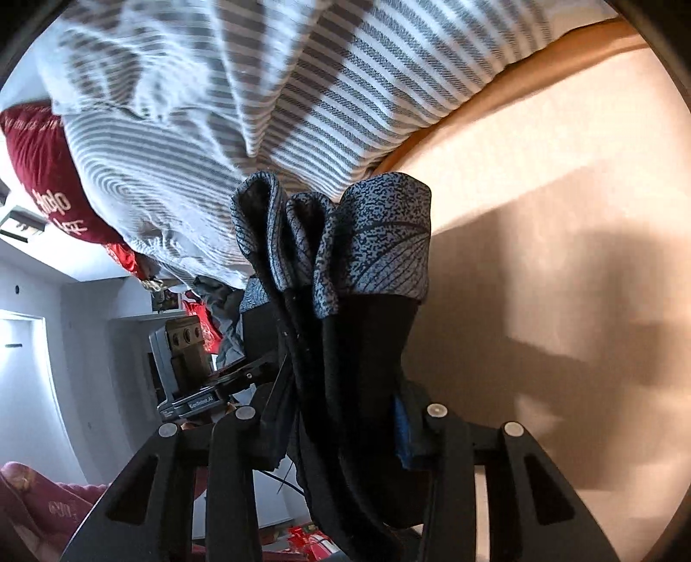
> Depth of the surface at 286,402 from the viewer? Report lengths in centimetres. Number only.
8.5
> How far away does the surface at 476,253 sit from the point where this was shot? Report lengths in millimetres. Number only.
182
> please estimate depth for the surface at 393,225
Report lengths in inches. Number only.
3.5
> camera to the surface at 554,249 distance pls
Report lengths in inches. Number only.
4.9
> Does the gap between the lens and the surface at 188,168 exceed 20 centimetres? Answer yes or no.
Yes.
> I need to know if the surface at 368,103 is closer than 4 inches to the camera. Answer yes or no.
No.
